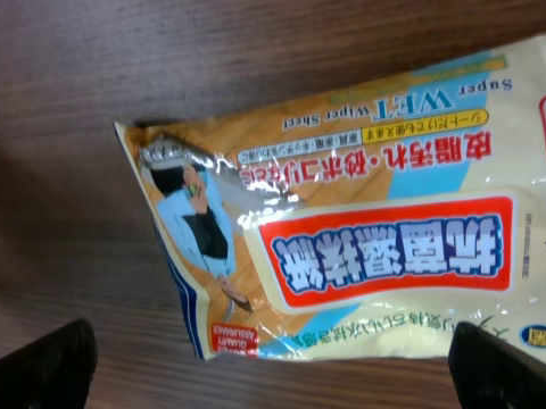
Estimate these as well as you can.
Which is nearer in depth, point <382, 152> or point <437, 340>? point <382, 152>
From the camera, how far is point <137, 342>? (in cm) 24.5 cm
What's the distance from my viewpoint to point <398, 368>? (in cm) 18.7 cm
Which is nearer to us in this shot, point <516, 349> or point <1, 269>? point <516, 349>
